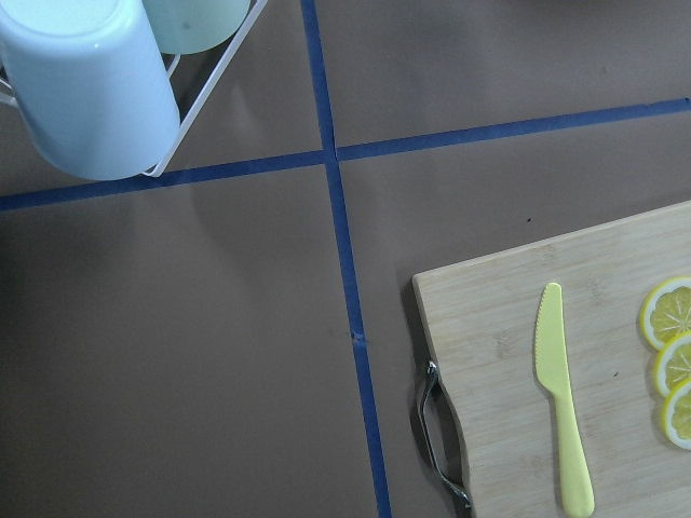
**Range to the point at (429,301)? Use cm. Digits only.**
35.7

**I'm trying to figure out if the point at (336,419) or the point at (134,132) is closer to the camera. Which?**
point at (134,132)

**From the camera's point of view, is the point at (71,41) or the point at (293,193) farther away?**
point at (293,193)

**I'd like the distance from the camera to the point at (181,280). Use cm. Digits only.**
36.1

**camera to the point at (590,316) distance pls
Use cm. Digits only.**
36.1

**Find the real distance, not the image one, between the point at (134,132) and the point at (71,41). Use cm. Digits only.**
5.3

